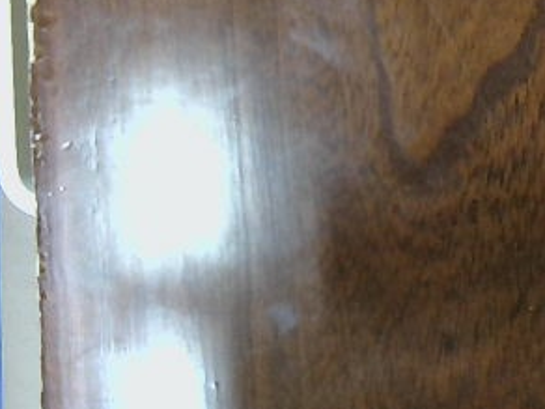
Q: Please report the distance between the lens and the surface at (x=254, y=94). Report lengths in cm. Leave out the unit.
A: 22.1
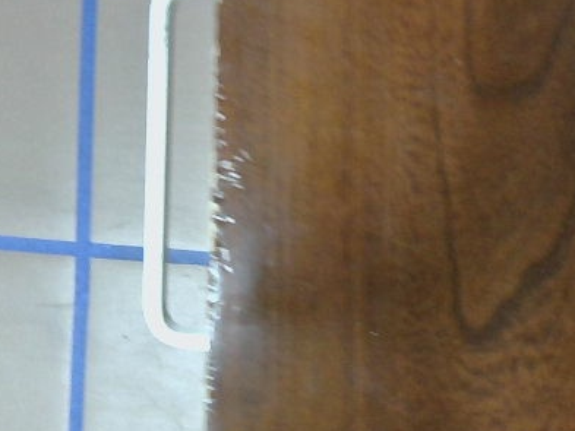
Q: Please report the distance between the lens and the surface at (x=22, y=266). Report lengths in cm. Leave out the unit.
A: 46.2
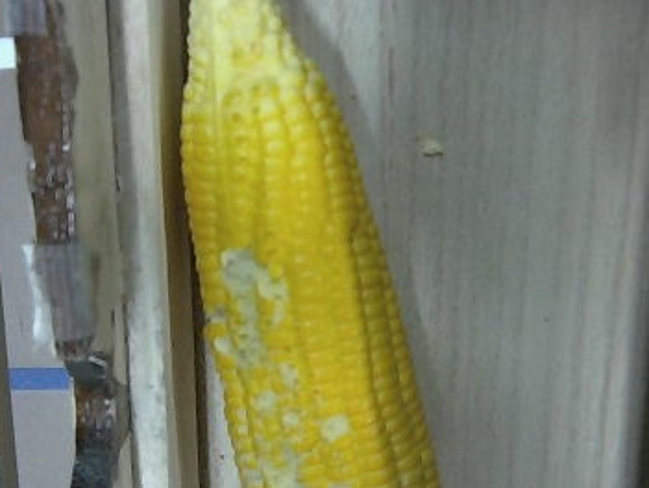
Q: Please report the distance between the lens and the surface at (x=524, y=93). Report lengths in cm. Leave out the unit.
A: 21.1
